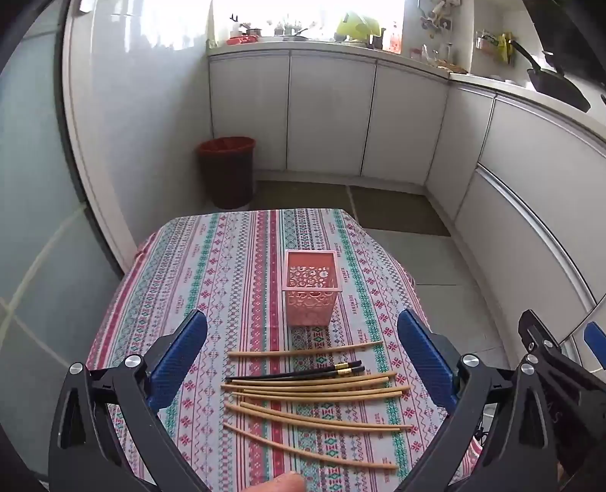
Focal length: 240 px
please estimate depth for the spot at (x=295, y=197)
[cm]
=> 116 cm or so.
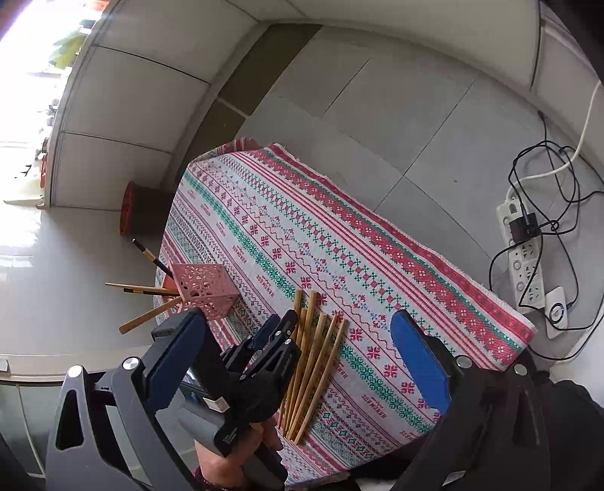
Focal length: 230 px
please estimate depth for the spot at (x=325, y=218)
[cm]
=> 26 cm or so.
